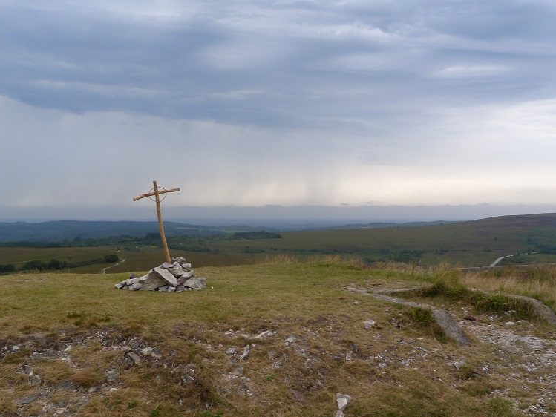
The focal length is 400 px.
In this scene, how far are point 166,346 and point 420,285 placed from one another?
8989mm

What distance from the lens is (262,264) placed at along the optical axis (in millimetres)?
19129

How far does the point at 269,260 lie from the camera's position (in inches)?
799

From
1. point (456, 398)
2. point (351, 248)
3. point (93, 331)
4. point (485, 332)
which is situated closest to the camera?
point (456, 398)

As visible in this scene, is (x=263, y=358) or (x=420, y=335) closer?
(x=263, y=358)

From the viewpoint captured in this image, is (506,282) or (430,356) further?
(506,282)

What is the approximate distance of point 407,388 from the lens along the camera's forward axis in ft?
22.9

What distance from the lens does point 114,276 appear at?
15.0 meters

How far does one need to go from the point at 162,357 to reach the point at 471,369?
583 cm

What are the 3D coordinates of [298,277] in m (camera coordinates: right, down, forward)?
(0.81, 2.67, 15.46)

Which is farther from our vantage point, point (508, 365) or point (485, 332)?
point (485, 332)

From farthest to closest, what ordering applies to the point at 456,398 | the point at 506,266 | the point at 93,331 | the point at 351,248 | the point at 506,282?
the point at 351,248
the point at 506,266
the point at 506,282
the point at 93,331
the point at 456,398

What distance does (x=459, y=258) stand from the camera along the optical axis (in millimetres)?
52106

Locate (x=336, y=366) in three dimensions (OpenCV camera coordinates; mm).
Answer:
(1106, 2994, 7527)

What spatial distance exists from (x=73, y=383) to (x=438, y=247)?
67403 millimetres

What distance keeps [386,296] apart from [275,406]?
6350 millimetres

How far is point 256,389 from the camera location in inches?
267

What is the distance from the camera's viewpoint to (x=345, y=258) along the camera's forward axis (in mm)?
19985

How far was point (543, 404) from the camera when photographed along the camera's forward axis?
6.53 metres

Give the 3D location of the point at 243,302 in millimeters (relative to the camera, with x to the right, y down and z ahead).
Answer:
(-870, 2405, 10209)

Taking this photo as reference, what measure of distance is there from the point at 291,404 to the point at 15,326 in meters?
5.59

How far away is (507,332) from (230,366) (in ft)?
22.4

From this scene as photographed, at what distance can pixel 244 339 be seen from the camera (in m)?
8.07
